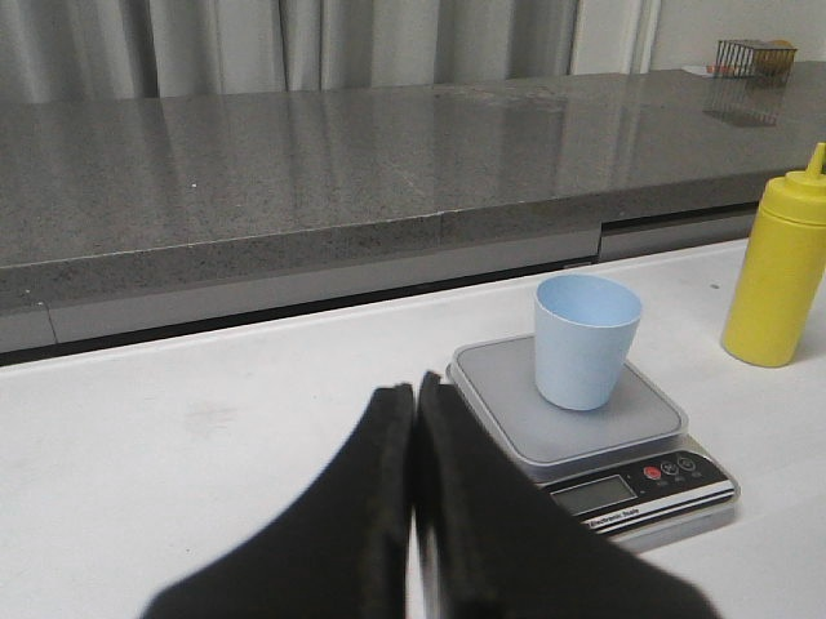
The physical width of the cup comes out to 7 cm.
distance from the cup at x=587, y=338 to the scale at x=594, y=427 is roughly 8 cm
